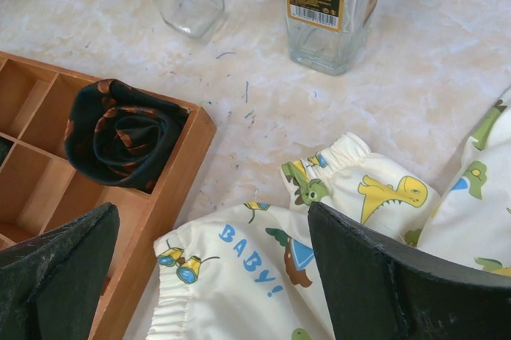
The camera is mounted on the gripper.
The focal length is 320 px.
(1) i need the depth for the bottle at x=328, y=14
Tell me briefly.
Solution: 22.9 cm or so.
(2) Am I to the right of the bottle at x=328, y=14, meaning I should slide left? (yes/no)
Solution: no
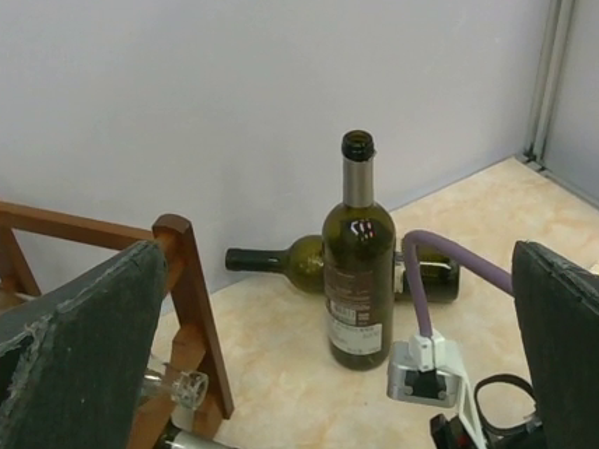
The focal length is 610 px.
(3) i need the depth for the bottle at x=357, y=227
Tell me briefly.
Solution: 57.6 cm or so.
(4) Am I to the right of the bottle at x=357, y=227, meaning I should slide left? (yes/no)
Solution: no
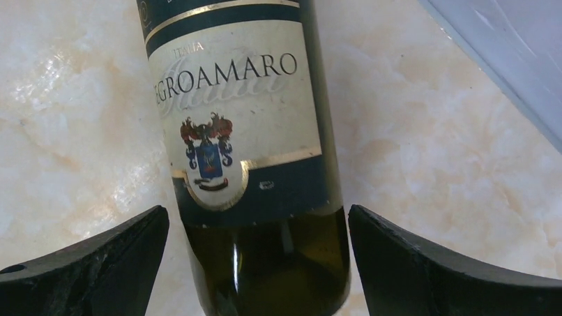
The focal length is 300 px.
(5) i need the depth for the wine bottle
Tell me briefly.
Solution: 10.2 cm or so.
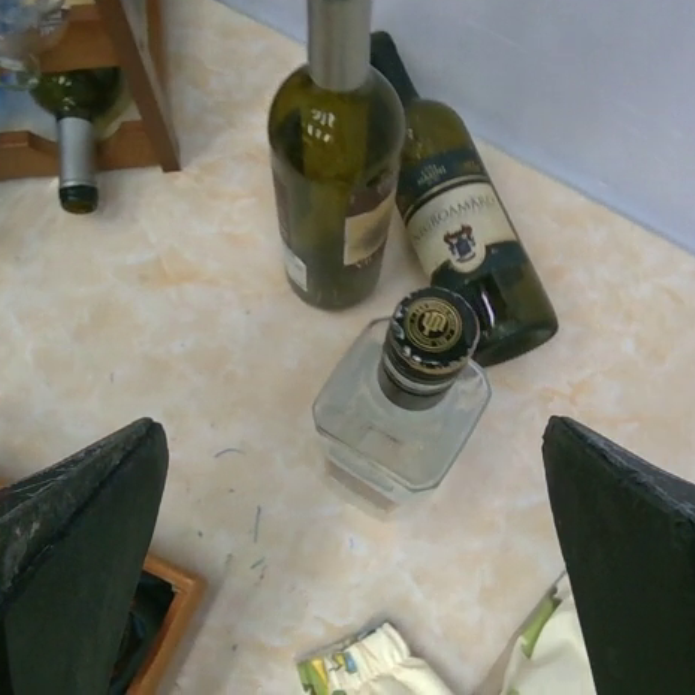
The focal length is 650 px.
(6) i need the depth for the wine rack at x=105, y=36
Tell me briefly.
Solution: 41.2 cm or so.
